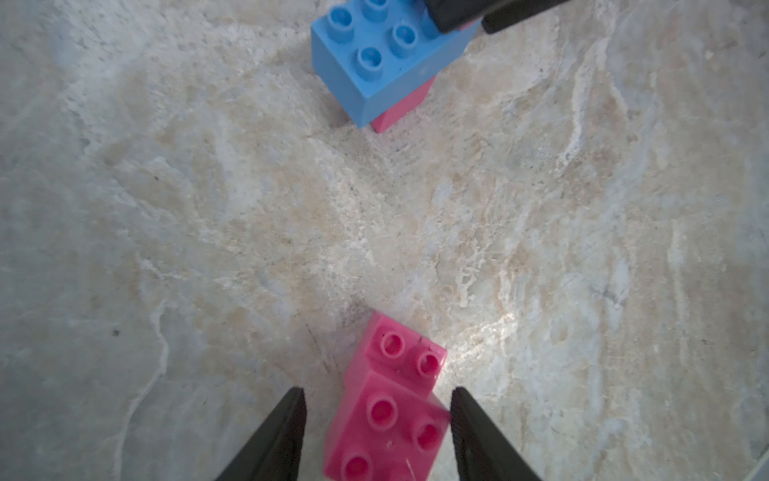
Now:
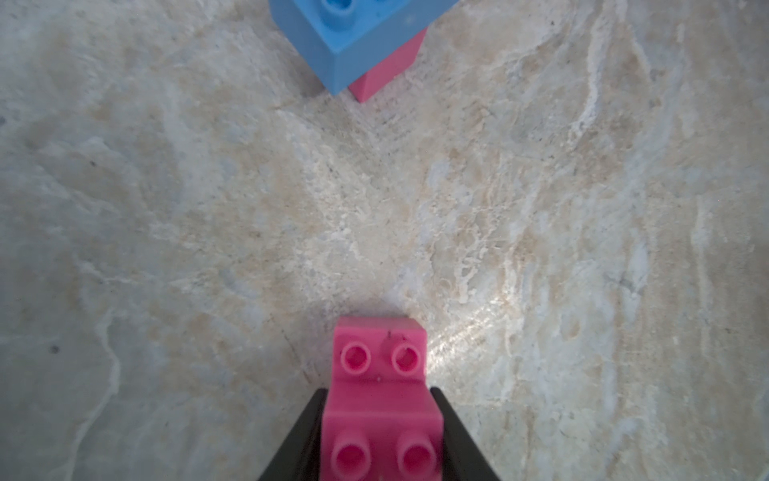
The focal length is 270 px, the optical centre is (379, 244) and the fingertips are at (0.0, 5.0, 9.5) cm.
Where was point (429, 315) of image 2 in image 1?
[433, 316]
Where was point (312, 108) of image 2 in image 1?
[337, 136]
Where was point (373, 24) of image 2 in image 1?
[396, 76]
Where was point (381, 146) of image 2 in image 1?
[394, 170]
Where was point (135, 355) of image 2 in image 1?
[181, 341]
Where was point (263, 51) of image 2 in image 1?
[298, 89]
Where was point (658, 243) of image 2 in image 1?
[638, 260]
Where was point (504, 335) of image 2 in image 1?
[500, 337]
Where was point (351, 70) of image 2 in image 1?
[375, 110]
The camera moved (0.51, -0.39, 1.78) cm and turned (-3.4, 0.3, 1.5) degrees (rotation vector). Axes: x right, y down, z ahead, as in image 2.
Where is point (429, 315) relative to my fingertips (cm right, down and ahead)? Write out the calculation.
Same point in image 1: (433, 316)
Lens distortion: small
Without the rotation = (433, 316) rotated by (3.4, -0.3, -1.5) degrees = (432, 298)
Parallax in y = 298 - 315 = -17 px
Pixels from centre = 298 - 244 = 54 px
Depth = (focal length · move down - pixels from centre · move ahead) / parallax = (270 · (-0.39) - 54 · 1.78) / (-17) = (-105.3 - 96.12) / (-17) = -201.42 / (-17) = 11.8 cm
Right of the camera ≈ 2.2 cm
Down from the camera ≈ 2.9 cm
Offset = (right, down, depth) - fingertips = (2.2, 2.9, 11.8) - (0.0, 5.0, 9.5) = (2.2, -2.1, 2.3) cm
Would closing now pinch that exact spot? no
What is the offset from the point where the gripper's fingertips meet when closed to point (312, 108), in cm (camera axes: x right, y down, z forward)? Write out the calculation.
Same point in image 1: (337, 136)
Lens distortion: small
Without the rotation = (337, 136) rotated by (3.4, -0.3, -1.5) degrees = (331, 118)
Parallax in x = 331 - 312 = 19 px
Pixels from centre = 331 - 379 = -48 px
Depth = (focal length · move right - pixels from centre · move ahead) / parallax = (270 · 0.51 - (-48) · 1.78) / 19 = (137.7 - (-85.44)) / 19 = 223.14 / 19 = 11.7 cm
Right of the camera ≈ -2.9 cm
Down from the camera ≈ -5.6 cm
Offset = (right, down, depth) - fingertips = (-2.9, -5.6, 11.7) - (0.0, 5.0, 9.5) = (-2.9, -10.6, 2.2) cm
Would closing now pinch that exact spot? no
